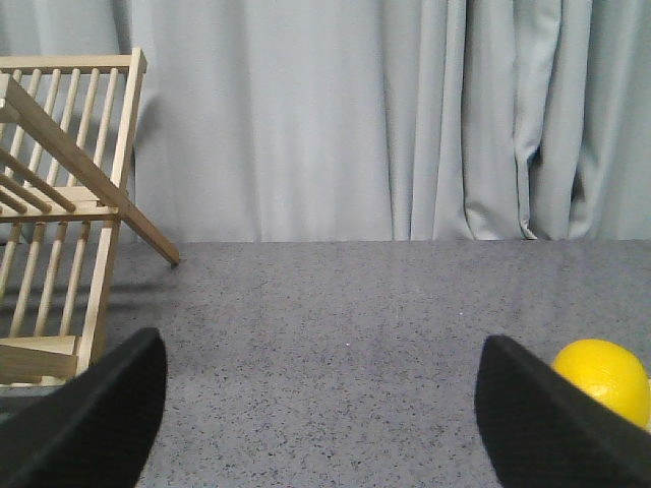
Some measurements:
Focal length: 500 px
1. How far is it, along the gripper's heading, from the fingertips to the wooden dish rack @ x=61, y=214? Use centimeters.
Roughly 35.0 centimeters.
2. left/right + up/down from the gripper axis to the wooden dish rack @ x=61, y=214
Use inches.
Go 9.5 inches to the left and 3.3 inches down.
